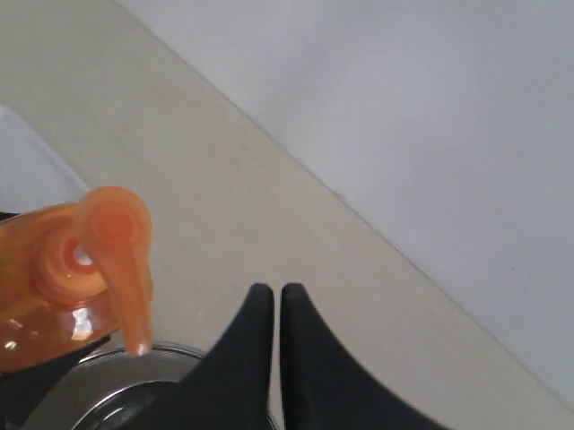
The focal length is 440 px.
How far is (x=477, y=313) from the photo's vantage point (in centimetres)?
56.7

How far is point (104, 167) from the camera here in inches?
20.42

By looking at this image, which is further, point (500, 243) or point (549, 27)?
point (500, 243)

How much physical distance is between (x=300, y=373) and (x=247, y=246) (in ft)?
1.46

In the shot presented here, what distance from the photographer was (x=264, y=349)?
8.3 cm

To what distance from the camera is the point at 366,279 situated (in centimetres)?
55.1

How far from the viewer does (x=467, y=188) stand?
1.625 ft

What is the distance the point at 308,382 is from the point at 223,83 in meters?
0.65

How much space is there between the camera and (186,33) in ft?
2.22

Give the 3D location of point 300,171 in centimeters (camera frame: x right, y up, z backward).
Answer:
(2.2, 3.3, -63.4)

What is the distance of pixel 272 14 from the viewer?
21.89 inches

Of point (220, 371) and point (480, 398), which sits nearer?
point (220, 371)

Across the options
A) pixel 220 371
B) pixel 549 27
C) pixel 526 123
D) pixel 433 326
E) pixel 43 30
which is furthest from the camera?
pixel 43 30

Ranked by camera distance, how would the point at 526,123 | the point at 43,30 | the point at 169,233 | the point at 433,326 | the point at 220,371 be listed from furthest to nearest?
the point at 43,30
the point at 433,326
the point at 169,233
the point at 526,123
the point at 220,371

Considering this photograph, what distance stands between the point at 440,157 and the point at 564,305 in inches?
8.20

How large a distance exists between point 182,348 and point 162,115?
1.172 feet

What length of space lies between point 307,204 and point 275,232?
7.3 centimetres

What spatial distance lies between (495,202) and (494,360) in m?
0.20

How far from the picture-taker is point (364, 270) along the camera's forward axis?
558mm

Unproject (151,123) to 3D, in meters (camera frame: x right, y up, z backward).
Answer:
(-0.180, 0.096, -0.592)

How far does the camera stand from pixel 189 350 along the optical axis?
0.35 m

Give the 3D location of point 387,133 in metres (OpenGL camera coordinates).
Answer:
(0.121, 0.074, -0.529)

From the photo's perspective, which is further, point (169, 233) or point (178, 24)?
point (178, 24)
